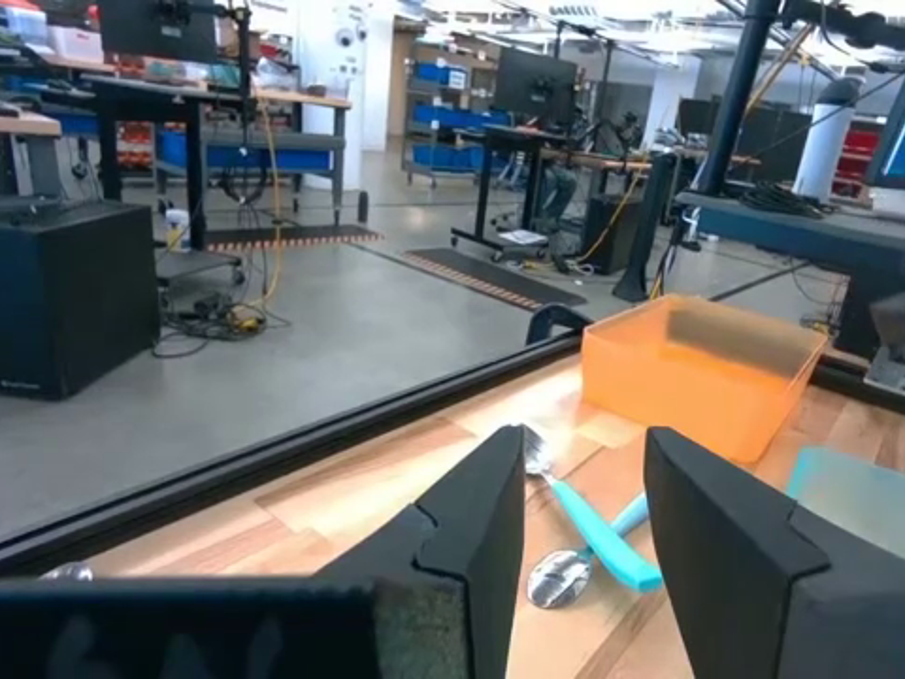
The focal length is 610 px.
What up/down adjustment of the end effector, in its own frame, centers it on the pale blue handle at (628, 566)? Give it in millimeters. down 179 mm
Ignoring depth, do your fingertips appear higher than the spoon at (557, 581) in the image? yes
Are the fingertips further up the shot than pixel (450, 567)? yes
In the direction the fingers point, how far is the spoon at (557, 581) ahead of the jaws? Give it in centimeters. 18.2 cm
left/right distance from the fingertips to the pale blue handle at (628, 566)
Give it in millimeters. right 44 mm
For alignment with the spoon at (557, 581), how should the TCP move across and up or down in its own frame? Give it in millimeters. right 4 mm, then down 188 mm
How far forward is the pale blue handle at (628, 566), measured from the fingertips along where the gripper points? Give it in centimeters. 18.4 cm
